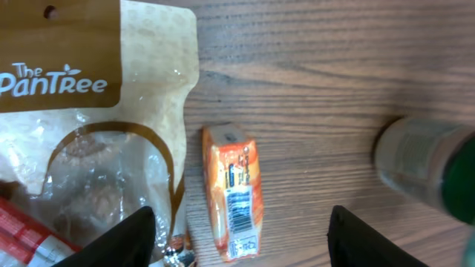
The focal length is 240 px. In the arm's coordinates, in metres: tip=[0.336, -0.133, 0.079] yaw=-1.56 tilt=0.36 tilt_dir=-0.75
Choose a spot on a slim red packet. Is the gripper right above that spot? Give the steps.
Slim red packet: pixel (230, 148)
Where the gripper would land: (220, 185)
Error right in the image ≈ 0.005 m
Error up in the image ≈ 0.020 m
Image right, in the arm's axes = (cos(yaw), sin(yaw)) = (cos(-1.56), sin(-1.56)) = (0.011, -1.000)
Image up, in the arm's axes = (-sin(yaw), cos(yaw)) = (1.000, 0.011)
Move = error right × image right + error up × image up = 0.005 × (0.011, -1.000) + 0.020 × (1.000, 0.011) = (0.020, -0.005) m
Target = tip + move = (0.336, -0.133) + (0.020, -0.005) = (0.356, -0.138) m
Distance to move = √(0.020² + (-0.005)²) = 0.021 m
Lined up (within 0.02 m)? 0.021 ≥ 0.02, so no
